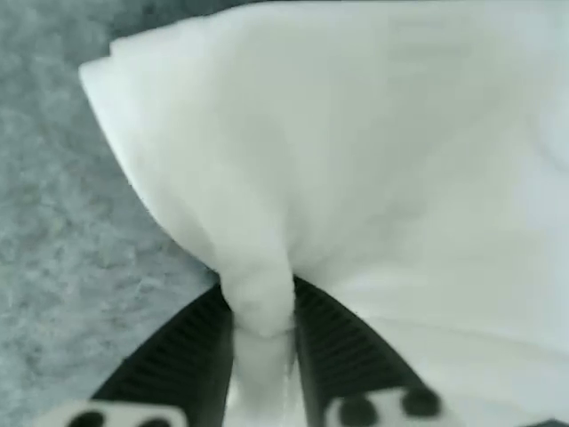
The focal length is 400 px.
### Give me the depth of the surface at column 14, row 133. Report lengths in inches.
about 3.7 inches

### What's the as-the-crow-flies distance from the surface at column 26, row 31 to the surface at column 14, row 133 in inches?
about 0.9 inches

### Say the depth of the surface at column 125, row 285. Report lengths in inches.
about 4.5 inches

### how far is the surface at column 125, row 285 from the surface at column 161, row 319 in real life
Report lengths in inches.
about 0.6 inches

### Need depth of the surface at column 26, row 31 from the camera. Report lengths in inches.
about 3.4 inches

